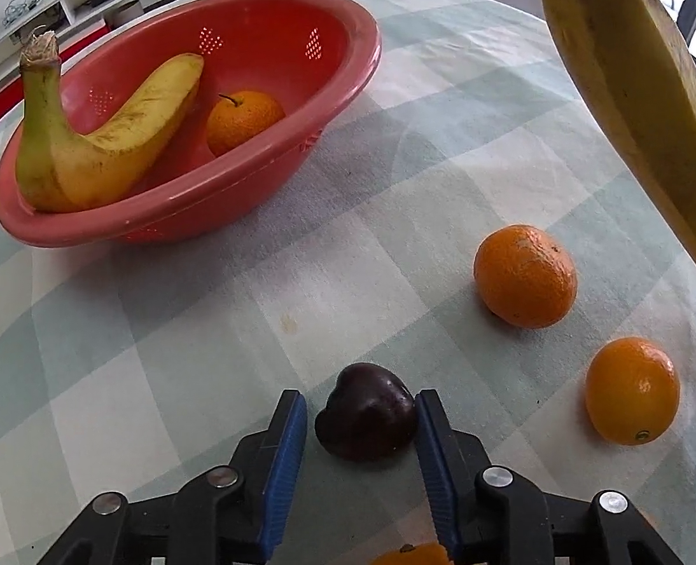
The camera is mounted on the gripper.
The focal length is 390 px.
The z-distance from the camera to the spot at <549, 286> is 10.8 cm.
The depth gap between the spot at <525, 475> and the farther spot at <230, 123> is 4.6 cm.
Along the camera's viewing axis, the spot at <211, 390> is 12.7 cm out.
